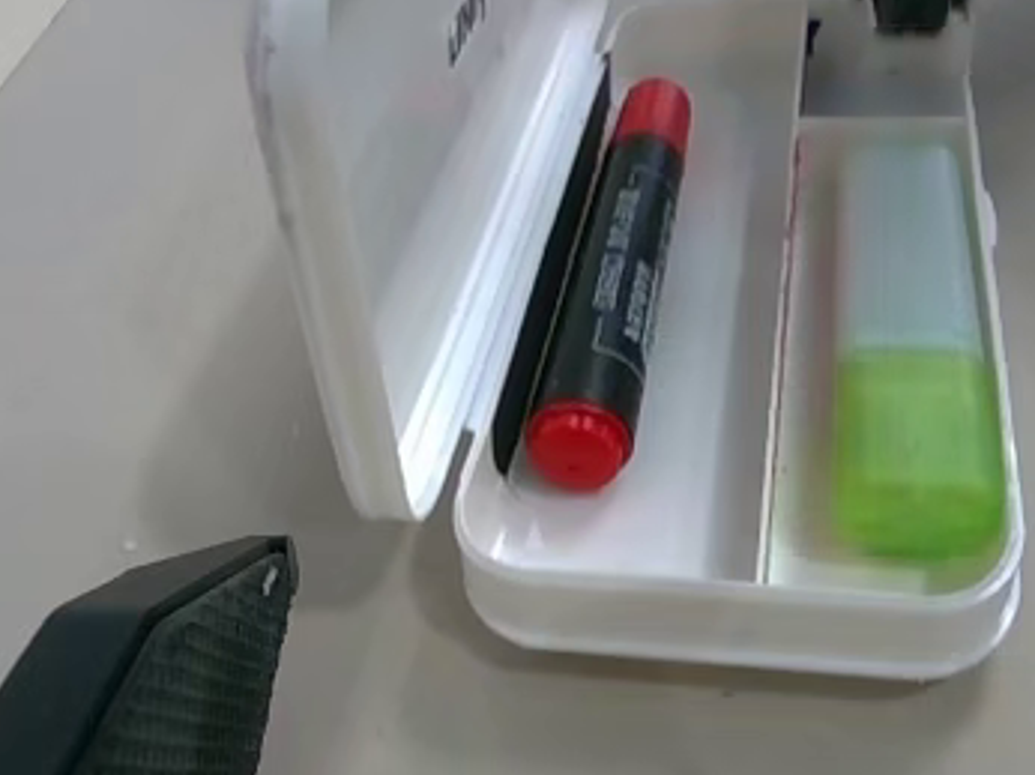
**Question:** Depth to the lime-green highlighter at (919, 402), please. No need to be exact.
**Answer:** The lime-green highlighter at (919, 402) sits 20 cm from the camera.

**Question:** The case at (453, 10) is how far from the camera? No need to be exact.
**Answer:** The case at (453, 10) lies at roughly 20 cm from the camera.

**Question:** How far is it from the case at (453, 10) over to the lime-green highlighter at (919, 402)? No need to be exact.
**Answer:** From the case at (453, 10) to the lime-green highlighter at (919, 402) it is 10 cm.

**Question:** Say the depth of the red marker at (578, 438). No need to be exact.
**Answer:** The camera sees the red marker at (578, 438) at a depth of 20 cm.

